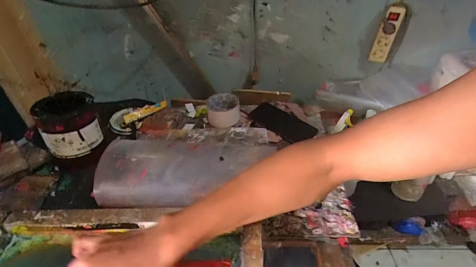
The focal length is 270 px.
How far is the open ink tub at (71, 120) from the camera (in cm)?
56.1
